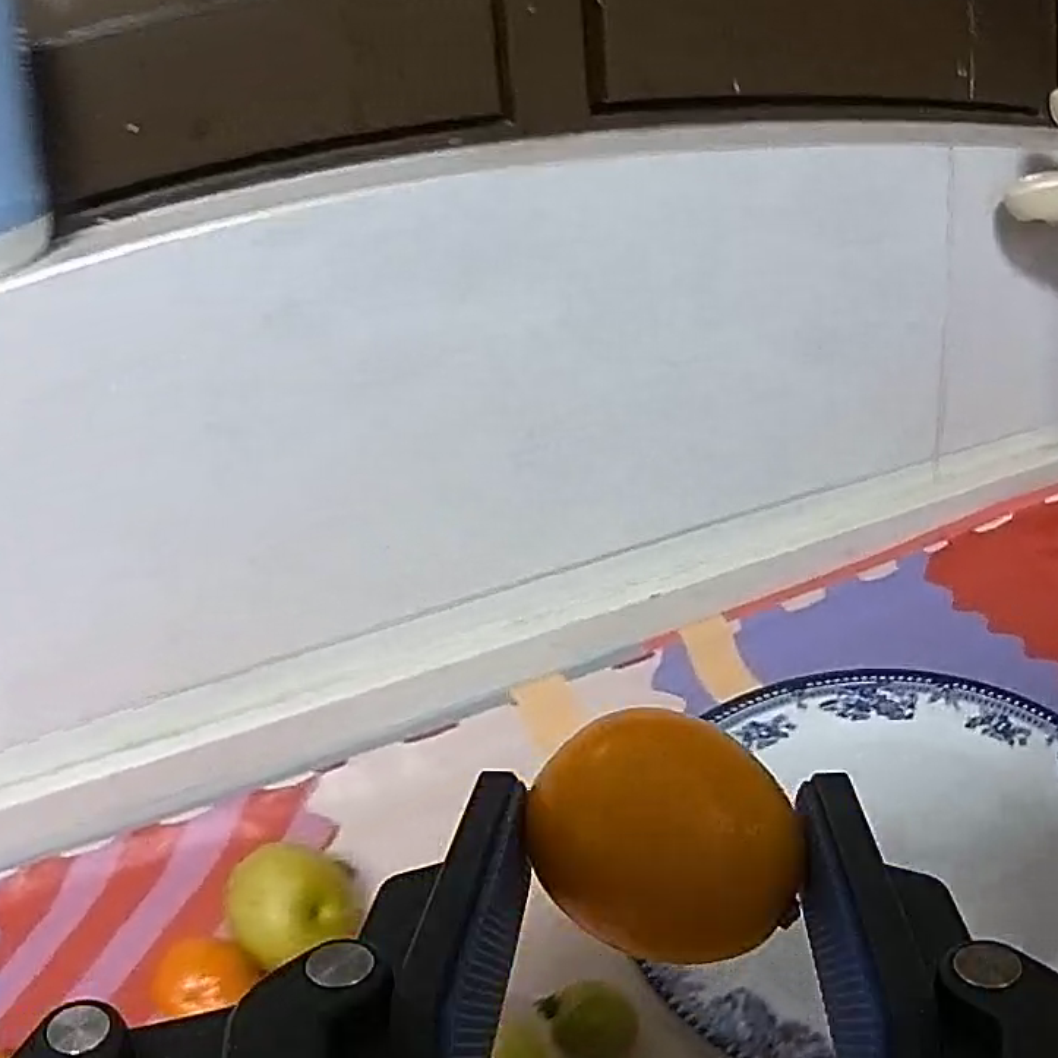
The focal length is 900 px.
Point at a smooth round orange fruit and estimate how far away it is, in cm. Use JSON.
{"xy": [659, 831], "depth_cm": 10.1}
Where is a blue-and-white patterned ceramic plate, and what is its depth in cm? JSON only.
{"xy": [992, 792], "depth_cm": 35.1}
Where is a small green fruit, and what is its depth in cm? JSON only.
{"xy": [594, 1023], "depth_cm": 25.4}
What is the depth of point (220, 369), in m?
0.301
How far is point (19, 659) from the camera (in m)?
0.301
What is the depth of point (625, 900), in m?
0.101
